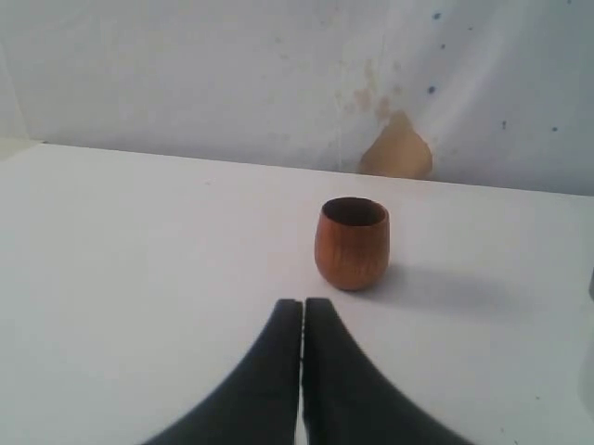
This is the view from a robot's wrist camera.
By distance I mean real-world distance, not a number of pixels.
[INFO] point x=19, y=324 ↔ point x=323, y=181 distance: 45 cm
[INFO] wooden cup pixel: x=352, y=243
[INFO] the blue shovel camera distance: blue shovel not visible
